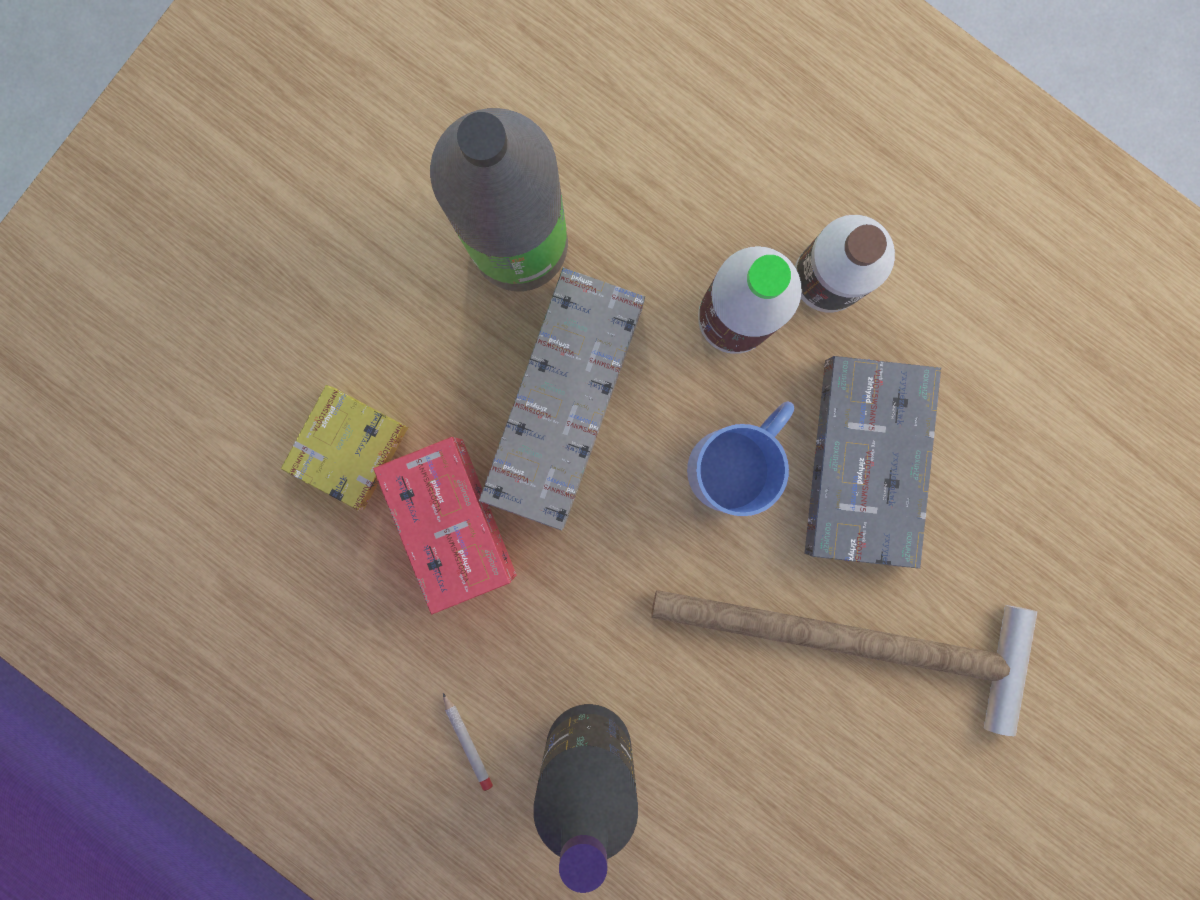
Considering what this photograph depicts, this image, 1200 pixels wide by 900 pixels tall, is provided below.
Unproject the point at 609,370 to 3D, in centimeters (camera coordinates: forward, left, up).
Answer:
(90.7, -0.8, 6.6)

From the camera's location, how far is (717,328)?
0.90m

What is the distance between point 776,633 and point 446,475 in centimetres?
31.7

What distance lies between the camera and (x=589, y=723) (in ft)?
2.95

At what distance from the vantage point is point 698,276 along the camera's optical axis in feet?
3.23

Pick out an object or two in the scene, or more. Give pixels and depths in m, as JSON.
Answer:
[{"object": "bottle", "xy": [749, 299], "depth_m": 0.808}, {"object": "pen", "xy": [467, 744], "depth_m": 0.965}]

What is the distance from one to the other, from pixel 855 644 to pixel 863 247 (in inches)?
13.52

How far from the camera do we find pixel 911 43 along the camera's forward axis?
3.241ft

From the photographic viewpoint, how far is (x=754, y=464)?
975 millimetres

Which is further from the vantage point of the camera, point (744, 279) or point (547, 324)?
point (547, 324)

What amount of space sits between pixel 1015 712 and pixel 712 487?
0.33m

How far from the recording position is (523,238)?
0.78 m

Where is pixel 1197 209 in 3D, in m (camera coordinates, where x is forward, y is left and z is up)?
(0.984, -0.538, 0.217)

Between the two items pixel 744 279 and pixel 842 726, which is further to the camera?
pixel 842 726

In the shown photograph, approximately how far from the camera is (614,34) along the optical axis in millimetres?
988

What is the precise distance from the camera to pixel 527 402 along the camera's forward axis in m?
0.91

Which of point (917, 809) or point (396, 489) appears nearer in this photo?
point (396, 489)

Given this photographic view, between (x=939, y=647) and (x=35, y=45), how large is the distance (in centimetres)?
165.9
